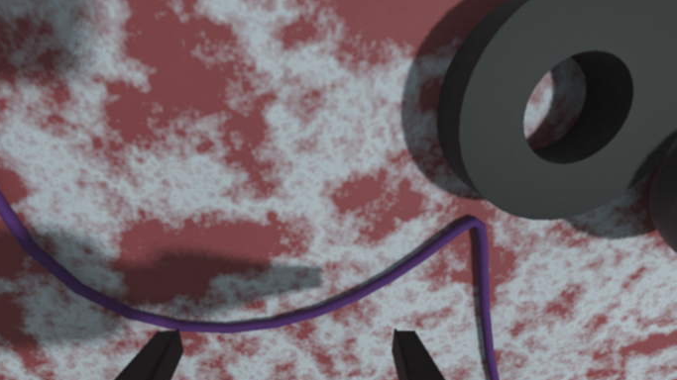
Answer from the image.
Operator: Tell me the gap between the fingertips and the roll of tape at (612, 109). Measure in cm. No need to be exact. Reply in plain English.
Robot: From the fingertips, the distance to the roll of tape at (612, 109) comes to 12 centimeters.
Operator: Tell me the gap between the fingertips and the surface at (436, 232). Measure in cm. No need to be exact. Reply in plain English.
Robot: From the fingertips, the distance to the surface at (436, 232) comes to 7 centimeters.
Operator: Tell me the gap between the fingertips and the surface at (95, 327). Measure in cm. No need to be exact. Reply in plain English.
Robot: From the fingertips, the distance to the surface at (95, 327) comes to 9 centimeters.
